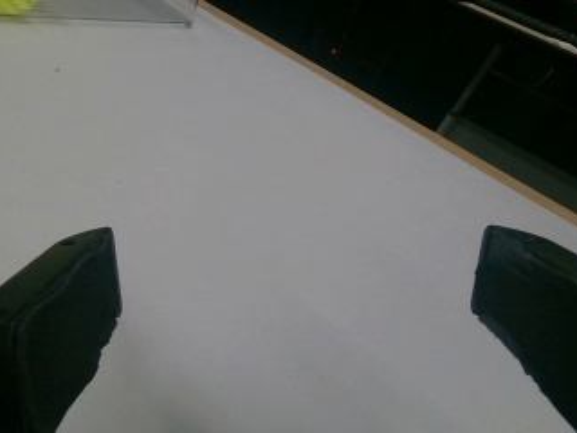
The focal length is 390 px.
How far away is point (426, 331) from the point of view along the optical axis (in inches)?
7.76

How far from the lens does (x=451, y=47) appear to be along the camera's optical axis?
1469 mm

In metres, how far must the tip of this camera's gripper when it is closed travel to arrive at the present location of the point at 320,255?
0.10

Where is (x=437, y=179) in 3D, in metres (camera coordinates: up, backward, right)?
(0.031, -0.340, 0.125)

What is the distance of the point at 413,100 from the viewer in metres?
1.59

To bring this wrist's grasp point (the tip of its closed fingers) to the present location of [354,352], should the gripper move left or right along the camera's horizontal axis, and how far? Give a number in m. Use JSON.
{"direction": "right", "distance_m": 0.027}

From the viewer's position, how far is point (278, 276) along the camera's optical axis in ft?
0.61

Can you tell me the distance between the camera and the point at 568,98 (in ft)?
4.65

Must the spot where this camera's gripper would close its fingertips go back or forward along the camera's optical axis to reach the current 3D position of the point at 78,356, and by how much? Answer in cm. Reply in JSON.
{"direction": "back", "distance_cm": 4.4}

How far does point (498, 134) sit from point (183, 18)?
1441 millimetres

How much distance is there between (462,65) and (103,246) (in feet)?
5.41

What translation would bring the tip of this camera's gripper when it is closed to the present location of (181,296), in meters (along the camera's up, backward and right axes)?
(-0.026, -0.046, -0.045)

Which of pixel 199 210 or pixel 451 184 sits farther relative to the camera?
pixel 451 184

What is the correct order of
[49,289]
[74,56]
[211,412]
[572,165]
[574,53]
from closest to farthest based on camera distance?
[49,289]
[211,412]
[74,56]
[574,53]
[572,165]

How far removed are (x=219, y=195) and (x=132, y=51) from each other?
193 mm

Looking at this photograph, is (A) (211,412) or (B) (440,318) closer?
(A) (211,412)

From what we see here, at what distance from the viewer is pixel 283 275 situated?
0.622 ft

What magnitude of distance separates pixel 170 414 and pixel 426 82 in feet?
5.38

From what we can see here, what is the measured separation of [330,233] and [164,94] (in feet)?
0.54

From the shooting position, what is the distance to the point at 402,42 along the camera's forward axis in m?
1.52

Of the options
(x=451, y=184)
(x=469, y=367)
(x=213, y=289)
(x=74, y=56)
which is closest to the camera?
(x=213, y=289)

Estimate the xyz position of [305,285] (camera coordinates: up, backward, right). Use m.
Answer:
(-0.033, -0.189, 0.008)

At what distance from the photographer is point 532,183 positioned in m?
1.54

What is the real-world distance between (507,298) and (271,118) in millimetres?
260

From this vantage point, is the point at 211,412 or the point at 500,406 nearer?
the point at 211,412

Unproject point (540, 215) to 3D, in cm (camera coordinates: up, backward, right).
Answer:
(0.1, -36.1, 22.2)

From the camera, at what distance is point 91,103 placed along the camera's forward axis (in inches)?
9.62
